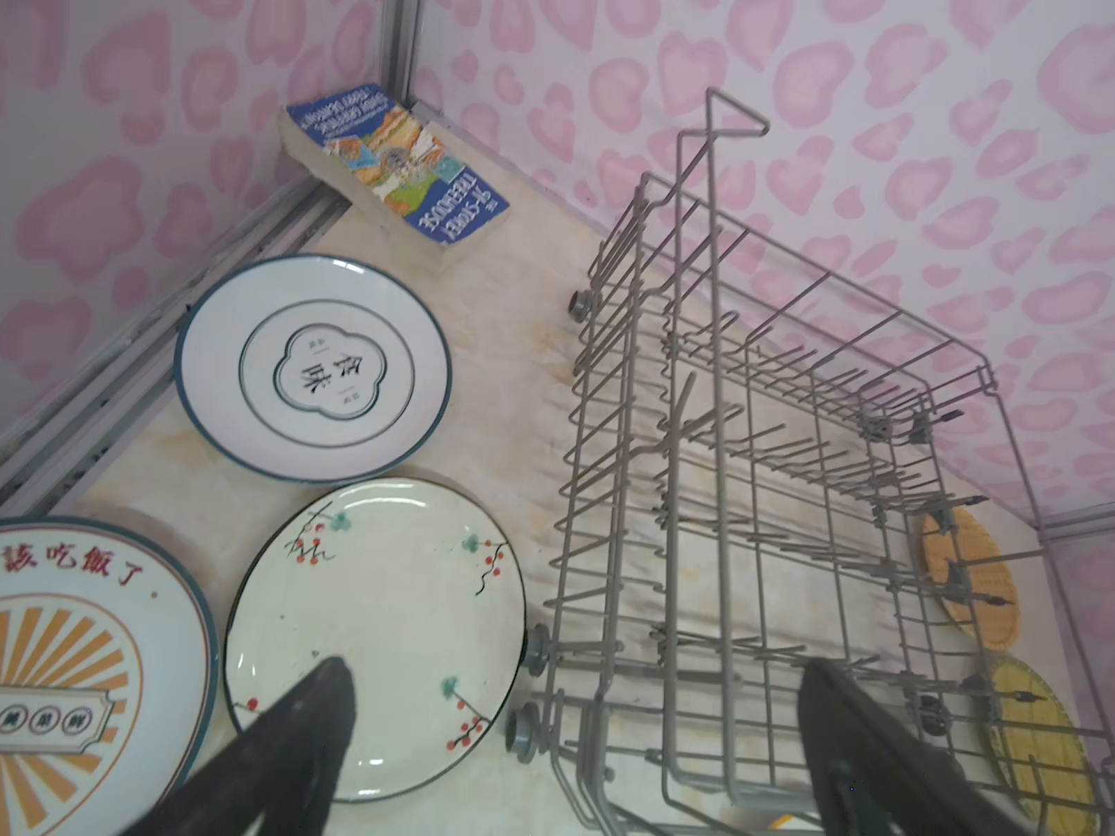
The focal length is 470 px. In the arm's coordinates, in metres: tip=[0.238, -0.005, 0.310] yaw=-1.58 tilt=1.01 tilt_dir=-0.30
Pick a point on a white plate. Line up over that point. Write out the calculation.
White plate: at (382, 584)
Spot straight below the gripper: (392, 685)
Offset right in the picture ≈ -0.018 m
Offset up in the picture ≈ 0.064 m
Picture right, in the arm's axes = (cos(yaw), sin(yaw)) = (cos(-1.58), sin(-1.58)) = (-0.009, -1.000)
Picture up, in the arm's axes = (-sin(yaw), cos(yaw)) = (1.000, -0.009)
Move = offset right · picture right + offset up · picture up = -0.018 · (-0.009, -1.000) + 0.064 · (1.000, -0.009) = (0.064, 0.017) m
Target = tip + move = (0.238, -0.005) + (0.064, 0.017) = (0.302, 0.012) m
Distance to move = √(0.064² + 0.017²) = 0.066 m
Already lined up (within 0.02 m)? 0.066 ≥ 0.02, so no
